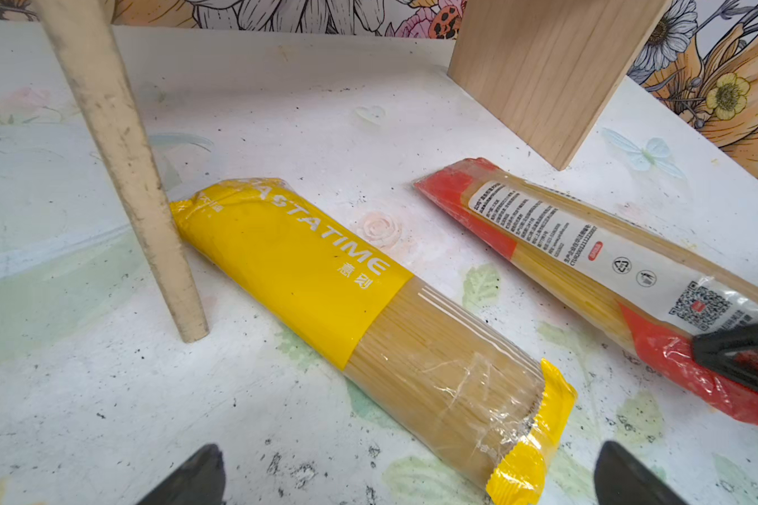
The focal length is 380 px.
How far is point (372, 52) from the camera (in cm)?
49.4
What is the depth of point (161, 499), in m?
0.074
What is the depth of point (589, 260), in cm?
25.4
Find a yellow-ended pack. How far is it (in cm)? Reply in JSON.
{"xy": [487, 403], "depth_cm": 20.3}
